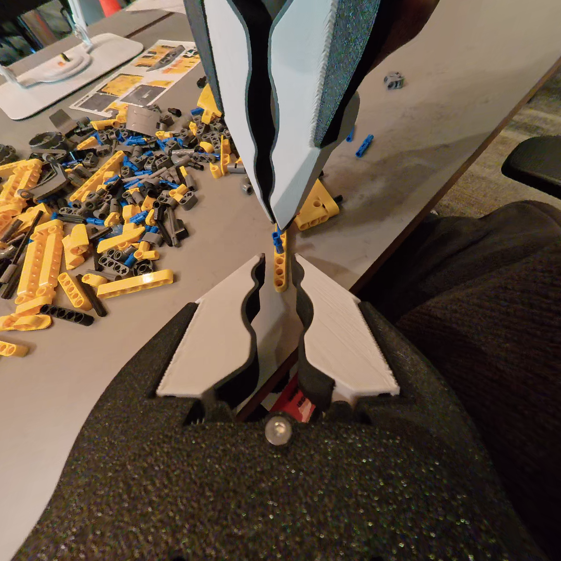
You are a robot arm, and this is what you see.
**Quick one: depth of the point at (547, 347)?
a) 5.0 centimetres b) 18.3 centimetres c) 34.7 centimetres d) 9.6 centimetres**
d

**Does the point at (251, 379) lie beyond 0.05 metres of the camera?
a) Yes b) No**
a

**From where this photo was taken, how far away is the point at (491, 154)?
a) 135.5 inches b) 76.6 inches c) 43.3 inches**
c

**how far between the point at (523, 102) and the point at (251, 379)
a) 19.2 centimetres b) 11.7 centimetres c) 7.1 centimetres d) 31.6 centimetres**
d

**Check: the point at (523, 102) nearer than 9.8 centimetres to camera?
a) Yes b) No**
b

